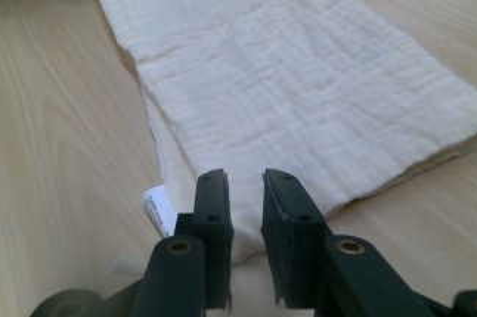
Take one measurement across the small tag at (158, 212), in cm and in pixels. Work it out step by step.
Real size ≈ 1.1 cm
Opposite edges: (150, 216), (172, 207)
Size in pixels = sqrt((172 - 150)^2 + (216 - 207)^2) = 24 px
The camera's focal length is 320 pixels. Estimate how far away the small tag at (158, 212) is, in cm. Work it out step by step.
Distance from the camera = focal length * real size / size in pixels = 320 * 1.1 / 24 = 14.7 cm
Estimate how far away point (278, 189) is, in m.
0.09
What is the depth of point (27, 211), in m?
0.16
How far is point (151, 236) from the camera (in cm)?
14.1
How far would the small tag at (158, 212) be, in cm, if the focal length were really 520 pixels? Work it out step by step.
Distance from the camera = focal length * real size / size in pixels = 520 * 1.1 / 24 = 23.8 cm
